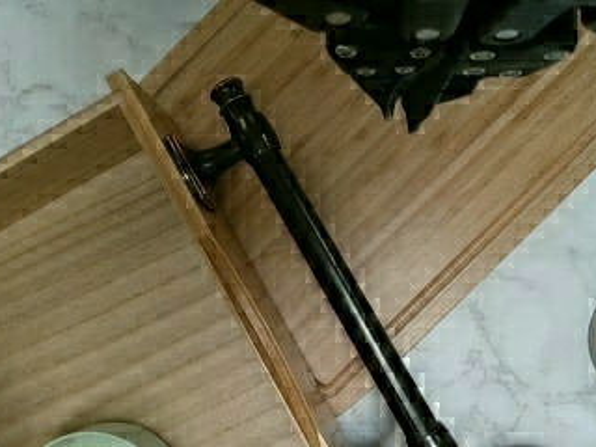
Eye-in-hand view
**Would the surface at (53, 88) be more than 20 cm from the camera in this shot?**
yes

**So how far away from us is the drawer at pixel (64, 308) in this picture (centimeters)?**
43.1

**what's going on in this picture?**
a dark gripper hovers near a wooden drawer-like piece with a long black handle, over a wooden board on a marble-look surface.

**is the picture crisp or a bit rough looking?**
a bit rough, with blocky compression

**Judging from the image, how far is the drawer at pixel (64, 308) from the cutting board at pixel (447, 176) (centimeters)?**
30.6

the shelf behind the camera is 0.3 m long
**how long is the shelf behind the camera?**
the shelf behind the camera is 0.3 m long.

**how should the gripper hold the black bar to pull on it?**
close around the middle, pull steadily

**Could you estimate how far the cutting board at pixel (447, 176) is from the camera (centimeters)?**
43.7

